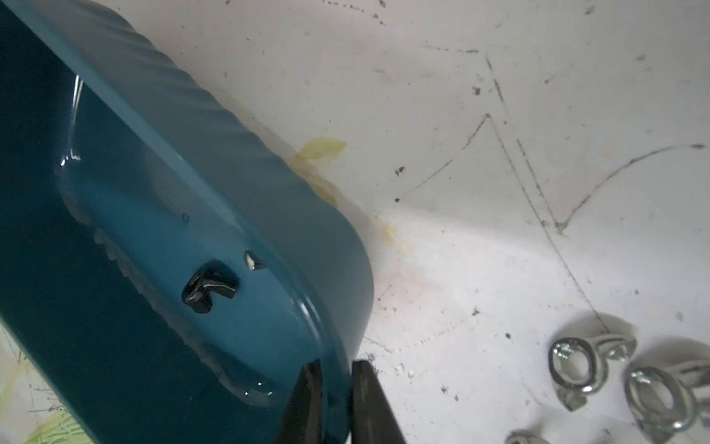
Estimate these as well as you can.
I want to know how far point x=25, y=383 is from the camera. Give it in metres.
0.271 m or so.
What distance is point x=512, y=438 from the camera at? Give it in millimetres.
That's 161 mm.
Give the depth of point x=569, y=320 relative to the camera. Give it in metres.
0.146 m.
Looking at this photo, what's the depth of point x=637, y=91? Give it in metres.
The camera is 0.124 m from point x=637, y=91.
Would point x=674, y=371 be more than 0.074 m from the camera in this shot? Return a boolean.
true
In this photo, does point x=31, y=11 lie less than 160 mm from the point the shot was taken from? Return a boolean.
true
